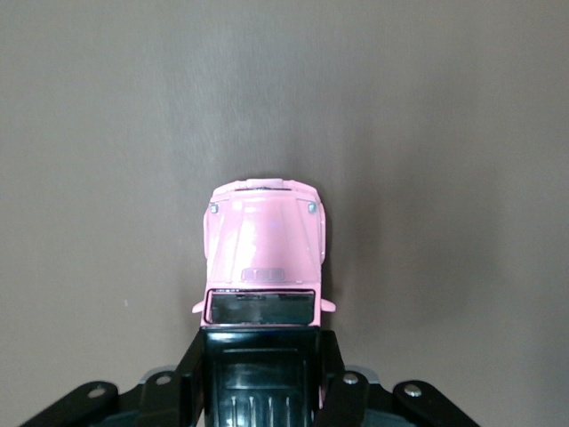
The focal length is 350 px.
Operator: How much distance separates the camera from the pink jeep toy seen at (266, 257)?
Robot: 130 mm
Operator: What distance separates the point at (80, 294) from the camera?
Robot: 170 mm
Operator: Depth estimate for the point at (317, 163), please.
Robot: 159 mm
Operator: Depth to the point at (6, 269), please.
Robot: 168 mm
Operator: I'd like the distance from the camera to the point at (237, 83).
Robot: 155 mm
Operator: Next, the distance between the point at (80, 294) and the pink jeep toy seen at (266, 257).
Robot: 105 mm
Operator: Taking depth into account, what's the distance between the point at (237, 83) and the point at (317, 163)?
Robot: 51 mm
Operator: Range to the point at (347, 272)?
Robot: 166 mm
